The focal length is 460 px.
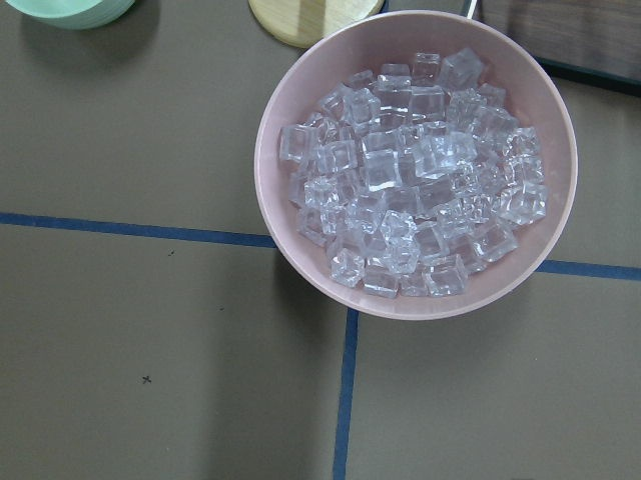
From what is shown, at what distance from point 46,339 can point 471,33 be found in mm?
416

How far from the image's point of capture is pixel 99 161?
16.31 inches

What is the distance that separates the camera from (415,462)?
1.194 ft

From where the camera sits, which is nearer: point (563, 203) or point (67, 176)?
point (563, 203)

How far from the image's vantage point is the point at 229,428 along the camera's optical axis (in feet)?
1.240

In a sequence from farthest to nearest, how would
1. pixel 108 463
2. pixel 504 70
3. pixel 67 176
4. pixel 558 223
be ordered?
pixel 67 176 → pixel 108 463 → pixel 504 70 → pixel 558 223

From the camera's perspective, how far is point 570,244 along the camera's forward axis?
1.229 feet

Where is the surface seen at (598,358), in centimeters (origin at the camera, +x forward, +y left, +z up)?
(36.3, -21.7, -9.4)

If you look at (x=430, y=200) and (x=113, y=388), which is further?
(x=113, y=388)

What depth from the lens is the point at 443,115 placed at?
1.089 feet

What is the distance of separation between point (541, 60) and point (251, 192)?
0.878 feet

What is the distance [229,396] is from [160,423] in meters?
0.062

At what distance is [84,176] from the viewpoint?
414 mm

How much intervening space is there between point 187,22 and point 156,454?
1.243ft

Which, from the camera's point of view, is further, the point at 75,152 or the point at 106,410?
the point at 75,152

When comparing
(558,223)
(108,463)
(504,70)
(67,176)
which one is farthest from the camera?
(67,176)

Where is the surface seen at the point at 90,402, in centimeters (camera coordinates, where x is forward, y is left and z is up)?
(38.9, 19.5, -13.8)

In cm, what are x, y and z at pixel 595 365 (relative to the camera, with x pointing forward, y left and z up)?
(36.2, -21.5, -10.0)

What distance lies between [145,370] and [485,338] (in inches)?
11.06

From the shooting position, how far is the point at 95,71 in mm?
425

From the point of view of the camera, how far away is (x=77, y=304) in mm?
400

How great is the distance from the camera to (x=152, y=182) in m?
0.408

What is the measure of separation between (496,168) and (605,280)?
14.1cm
